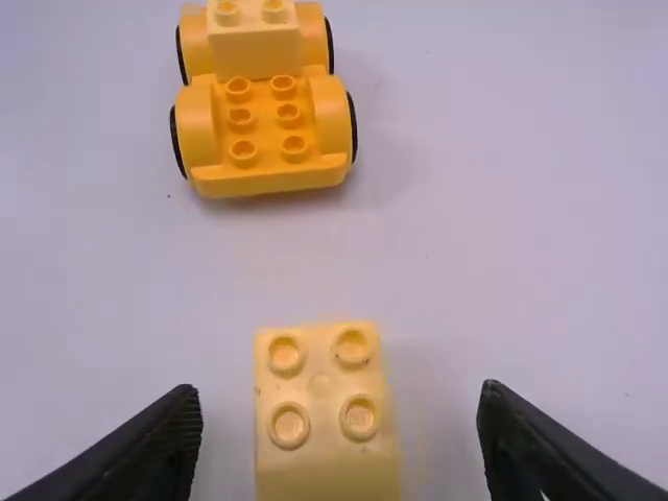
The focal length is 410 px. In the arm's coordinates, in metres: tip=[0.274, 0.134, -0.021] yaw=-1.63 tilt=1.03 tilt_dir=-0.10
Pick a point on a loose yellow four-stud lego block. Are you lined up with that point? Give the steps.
Loose yellow four-stud lego block: at (325, 419)
Where the gripper would land if lowered vertically: (338, 405)
Error right in the picture: about -0.004 m
Error up in the picture: about -0.003 m
Picture right, in the arm's axes = (cos(yaw), sin(yaw)) = (cos(-1.63), sin(-1.63)) = (-0.059, -0.998)
Picture up, in the arm's axes = (-sin(yaw), cos(yaw)) = (0.998, -0.059)
Move = error right * picture right + error up * picture up = -0.004 * (-0.059, -0.998) + (-0.003) * (0.998, -0.059) = (-0.003, 0.004) m
Goal = tip + move = (0.274, 0.134) + (-0.003, 0.004) = (0.271, 0.138) m
Length of the move = sqrt((-0.003)^2 + 0.004^2) = 0.005 m
Lined up (within 0.02 m)? 0.005 < 0.02, so yes
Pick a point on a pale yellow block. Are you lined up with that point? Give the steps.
Pale yellow block: at (256, 47)
Where the gripper would land if lowered vertically: (338, 405)
Error right in the picture: about -0.029 m
Error up in the picture: about 0.117 m
Picture right, in the arm's axes = (cos(yaw), sin(yaw)) = (cos(-1.63), sin(-1.63)) = (-0.059, -0.998)
Picture up, in the arm's axes = (-sin(yaw), cos(yaw)) = (0.998, -0.059)
Move = error right * picture right + error up * picture up = -0.029 * (-0.059, -0.998) + 0.117 * (0.998, -0.059) = (0.118, 0.022) m
Goal = tip + move = (0.274, 0.134) + (0.118, 0.022) = (0.392, 0.156) m
Length of the move = sqrt(0.118^2 + 0.022^2) = 0.120 m
Lined up (within 0.02 m)? 0.120 >= 0.02, so no
